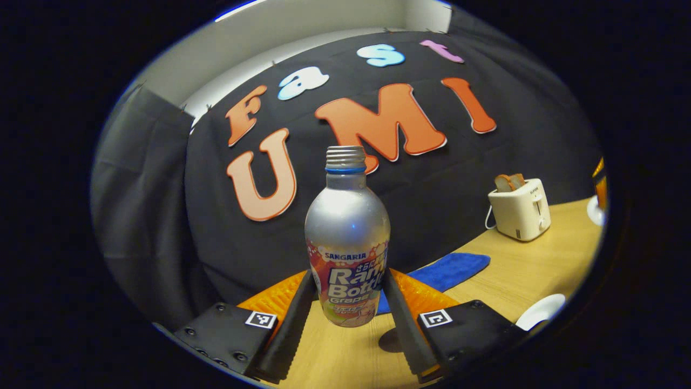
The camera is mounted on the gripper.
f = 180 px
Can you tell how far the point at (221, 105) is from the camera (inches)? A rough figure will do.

About 25 in.

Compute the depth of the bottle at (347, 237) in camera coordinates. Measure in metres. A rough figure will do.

About 0.09 m.

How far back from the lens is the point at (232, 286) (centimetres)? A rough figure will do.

About 43 cm.

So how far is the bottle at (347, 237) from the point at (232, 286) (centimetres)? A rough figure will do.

About 62 cm.

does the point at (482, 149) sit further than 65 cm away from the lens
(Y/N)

N.

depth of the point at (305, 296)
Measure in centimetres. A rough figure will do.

About 10 cm.

